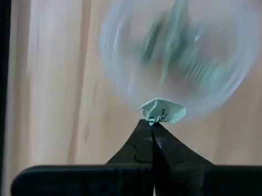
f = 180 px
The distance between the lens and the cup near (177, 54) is 174 millimetres.
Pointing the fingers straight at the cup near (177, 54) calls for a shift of 32 millimetres to the right and 37 millimetres up.
